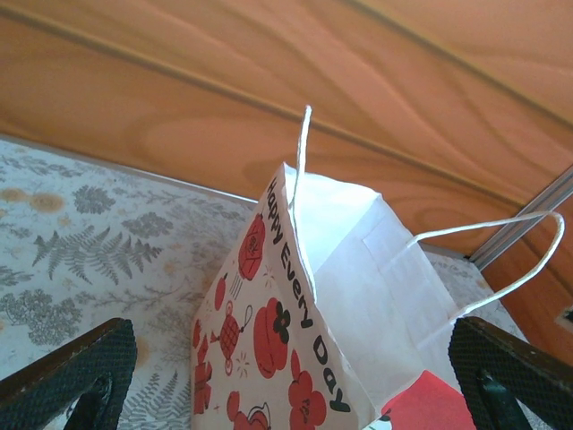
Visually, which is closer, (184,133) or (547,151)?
(184,133)

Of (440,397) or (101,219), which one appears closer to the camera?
(440,397)

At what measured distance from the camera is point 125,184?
0.575 meters

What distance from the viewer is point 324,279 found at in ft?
1.295

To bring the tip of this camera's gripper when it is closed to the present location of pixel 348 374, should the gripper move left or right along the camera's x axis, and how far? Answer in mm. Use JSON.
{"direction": "right", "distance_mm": 30}

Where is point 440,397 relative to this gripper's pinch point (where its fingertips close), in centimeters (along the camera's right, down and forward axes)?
(8.8, 7.5, 10.7)

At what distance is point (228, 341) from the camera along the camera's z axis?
0.315m

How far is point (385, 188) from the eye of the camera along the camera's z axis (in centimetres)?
77.9

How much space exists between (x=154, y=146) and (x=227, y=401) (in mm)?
472

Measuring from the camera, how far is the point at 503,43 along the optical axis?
593 mm

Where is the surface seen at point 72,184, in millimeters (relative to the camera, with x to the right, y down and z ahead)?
(-327, -45, 526)

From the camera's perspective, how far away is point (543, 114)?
0.697m

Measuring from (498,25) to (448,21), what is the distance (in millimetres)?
91

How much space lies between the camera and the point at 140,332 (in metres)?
0.412

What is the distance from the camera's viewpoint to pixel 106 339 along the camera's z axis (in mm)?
81

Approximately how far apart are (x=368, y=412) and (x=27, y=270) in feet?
1.377

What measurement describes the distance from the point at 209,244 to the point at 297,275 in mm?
363

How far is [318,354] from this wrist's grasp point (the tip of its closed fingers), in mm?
118

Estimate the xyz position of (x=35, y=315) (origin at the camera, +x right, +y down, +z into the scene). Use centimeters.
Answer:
(-27.3, 11.1, 37.5)

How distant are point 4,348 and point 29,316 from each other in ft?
0.121

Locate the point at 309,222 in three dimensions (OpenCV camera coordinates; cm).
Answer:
(2.2, 0.9, 34.6)

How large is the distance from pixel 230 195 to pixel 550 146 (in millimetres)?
698

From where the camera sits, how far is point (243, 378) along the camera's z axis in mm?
279

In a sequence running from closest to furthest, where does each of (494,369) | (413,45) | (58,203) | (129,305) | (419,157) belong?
(494,369), (129,305), (58,203), (413,45), (419,157)

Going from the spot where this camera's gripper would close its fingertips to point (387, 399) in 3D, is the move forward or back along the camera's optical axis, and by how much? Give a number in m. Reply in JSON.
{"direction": "forward", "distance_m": 0.082}

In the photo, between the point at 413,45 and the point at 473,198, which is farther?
the point at 473,198

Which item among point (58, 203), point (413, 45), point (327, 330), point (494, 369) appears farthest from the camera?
point (413, 45)
